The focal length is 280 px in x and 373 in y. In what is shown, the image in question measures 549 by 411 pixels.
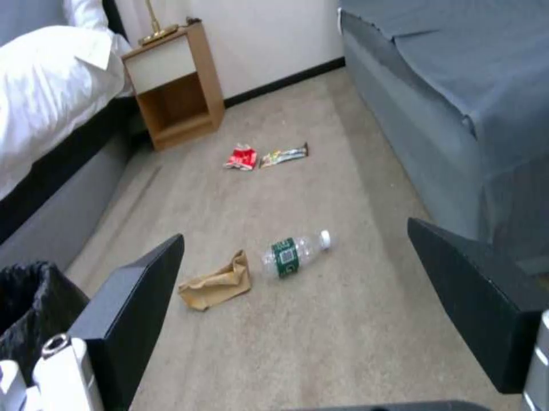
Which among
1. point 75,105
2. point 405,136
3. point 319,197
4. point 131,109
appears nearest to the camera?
point 405,136

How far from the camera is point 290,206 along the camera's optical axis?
3.005 ft

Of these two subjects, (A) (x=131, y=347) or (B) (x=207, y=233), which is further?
(B) (x=207, y=233)

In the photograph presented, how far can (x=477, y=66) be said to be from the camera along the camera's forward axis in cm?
44.7

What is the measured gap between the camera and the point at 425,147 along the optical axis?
0.600 meters

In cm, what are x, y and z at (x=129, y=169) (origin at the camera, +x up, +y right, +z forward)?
(14.2, -84.3, 164.6)

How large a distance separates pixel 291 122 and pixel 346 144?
39.7 centimetres

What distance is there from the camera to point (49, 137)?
103.8cm

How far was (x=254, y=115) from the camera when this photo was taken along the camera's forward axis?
5.501ft

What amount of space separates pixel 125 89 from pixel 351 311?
152.0 centimetres

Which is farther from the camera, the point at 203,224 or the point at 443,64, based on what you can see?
the point at 203,224

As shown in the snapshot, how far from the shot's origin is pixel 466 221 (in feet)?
1.573

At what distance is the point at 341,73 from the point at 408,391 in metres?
1.536

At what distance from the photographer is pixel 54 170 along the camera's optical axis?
3.623 ft

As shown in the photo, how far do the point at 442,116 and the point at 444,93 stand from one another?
1.20 inches

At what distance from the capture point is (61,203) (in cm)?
107.7

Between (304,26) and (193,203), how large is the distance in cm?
113.2

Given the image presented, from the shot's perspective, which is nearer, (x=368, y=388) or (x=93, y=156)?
(x=368, y=388)

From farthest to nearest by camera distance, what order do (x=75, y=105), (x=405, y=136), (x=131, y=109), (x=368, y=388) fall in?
(x=131, y=109) → (x=75, y=105) → (x=405, y=136) → (x=368, y=388)

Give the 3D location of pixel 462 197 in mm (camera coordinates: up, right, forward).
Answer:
(6, 319, 476)

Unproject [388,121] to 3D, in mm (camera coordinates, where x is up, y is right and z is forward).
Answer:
(187, 352, 873)

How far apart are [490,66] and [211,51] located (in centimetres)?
165.6

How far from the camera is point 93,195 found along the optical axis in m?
1.271
